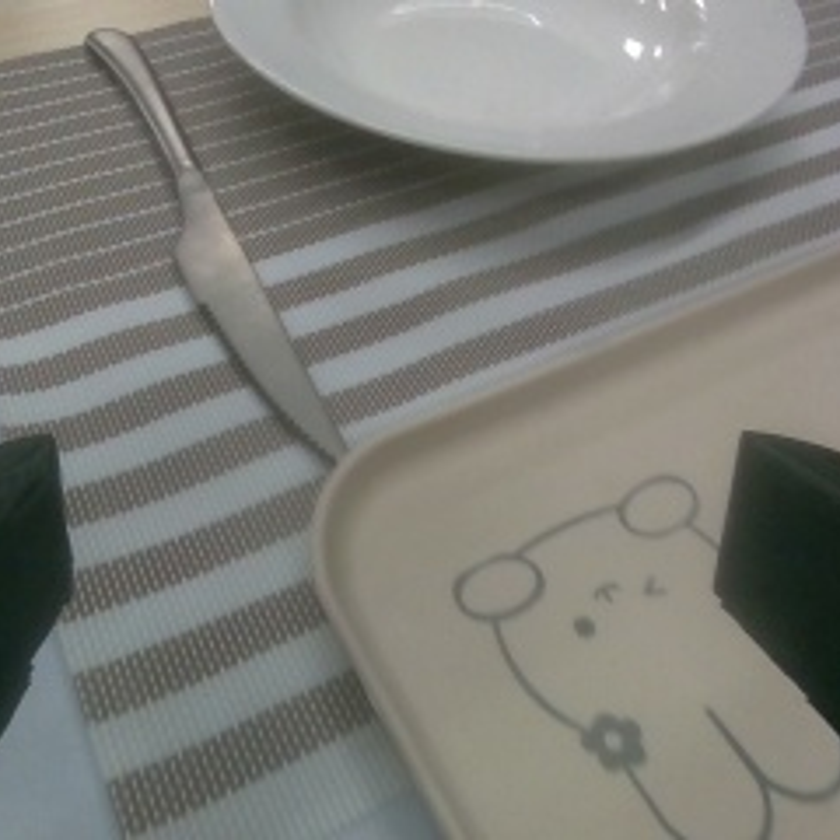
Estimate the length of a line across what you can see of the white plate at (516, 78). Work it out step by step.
Physical span ≈ 16.7 cm
Opposite edges: (267, 80), (792, 80)
Span in the image = 792 - 267 = 525 px
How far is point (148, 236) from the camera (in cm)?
23.9
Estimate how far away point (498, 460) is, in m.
0.189
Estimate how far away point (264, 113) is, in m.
0.281
